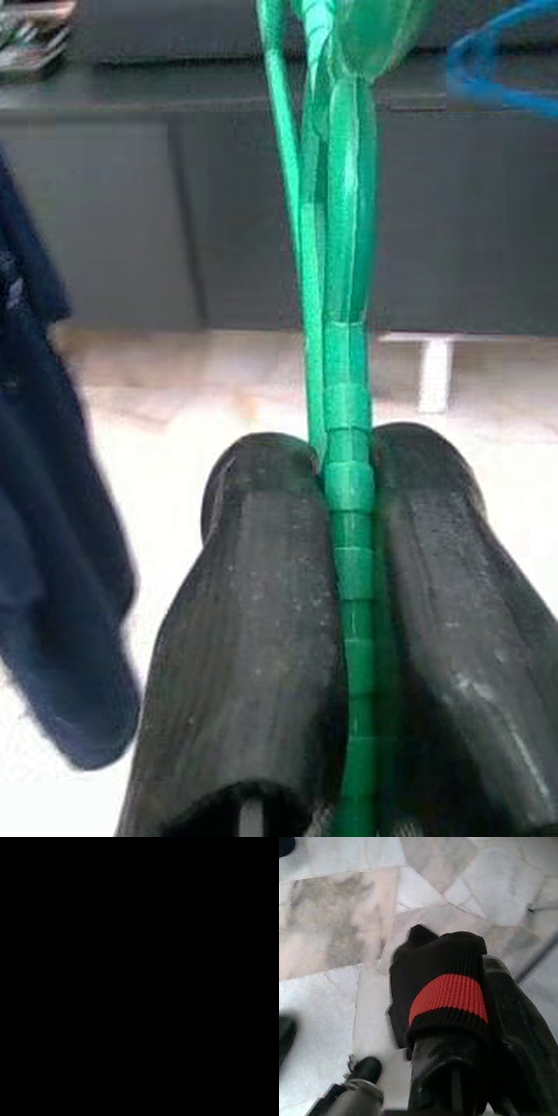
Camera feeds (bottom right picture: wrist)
Compute the depth of pixel (351, 1034) in camera coordinates. Use centimetres.
=> I'd say 63.4 centimeters.
I need to know which of pixel (361, 1019) and pixel (335, 858) is farther from the camera.
=> Pixel (335, 858) is the more distant one.
Check the photo: how much farther is pixel (554, 896) than pixel (302, 1049), in centimetres?
=> Something like 20.4 centimeters.
i need the depth for pixel (309, 877)
Use centimetres.
=> Around 73.3 centimeters.
Tell me the distance from the camera to pixel (407, 891). Use centimetres.
=> It's about 75.4 centimeters away.
Give an estimate of the distance between pixel (407, 891) and pixel (335, 858). Use centimetres.
=> Around 25.1 centimeters.
Straight-line distance, pixel (302, 1049) to pixel (554, 896), in centimetres?
=> Straight line: 94.3 centimeters.
